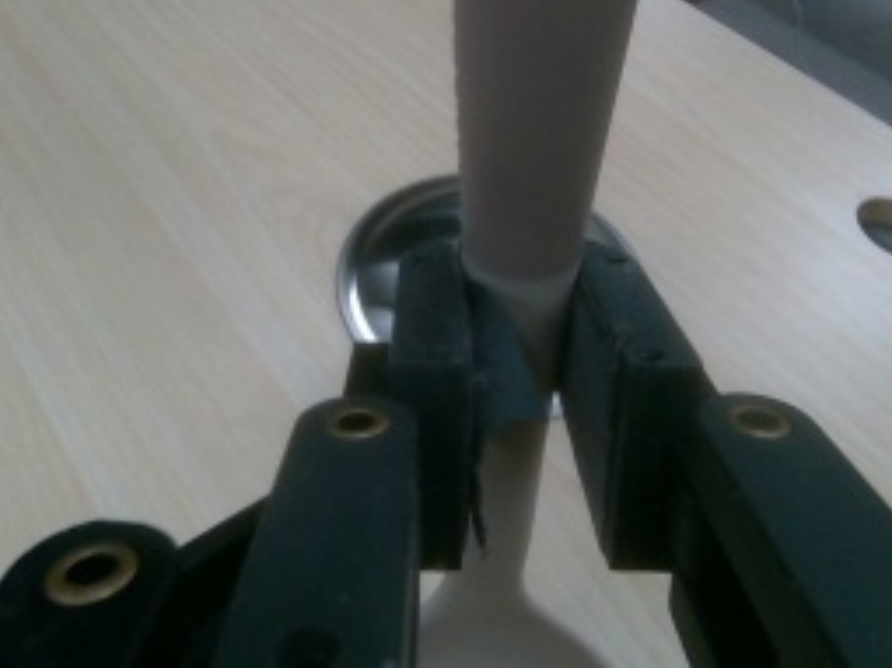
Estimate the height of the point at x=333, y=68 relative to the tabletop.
It's 0 cm up.
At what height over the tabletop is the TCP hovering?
The drop is 19 cm.
